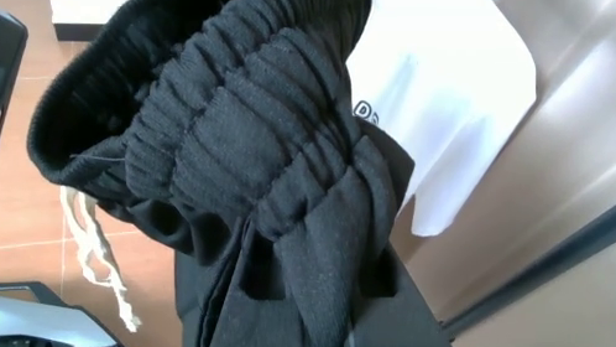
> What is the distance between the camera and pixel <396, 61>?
The depth is 59 centimetres.
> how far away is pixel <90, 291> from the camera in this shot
It's 119 centimetres away.
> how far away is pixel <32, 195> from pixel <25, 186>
Looks like 5 centimetres.
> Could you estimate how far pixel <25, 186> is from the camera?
Somewhere near 137 centimetres.
